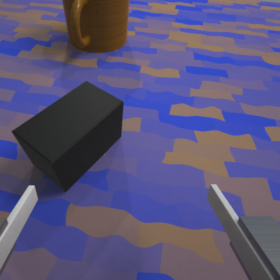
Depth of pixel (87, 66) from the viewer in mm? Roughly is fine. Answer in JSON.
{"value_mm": 245}
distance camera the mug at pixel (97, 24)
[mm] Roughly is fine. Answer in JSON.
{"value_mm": 237}
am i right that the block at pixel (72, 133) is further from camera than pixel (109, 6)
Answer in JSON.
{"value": false}
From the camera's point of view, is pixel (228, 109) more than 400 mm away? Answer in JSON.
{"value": false}
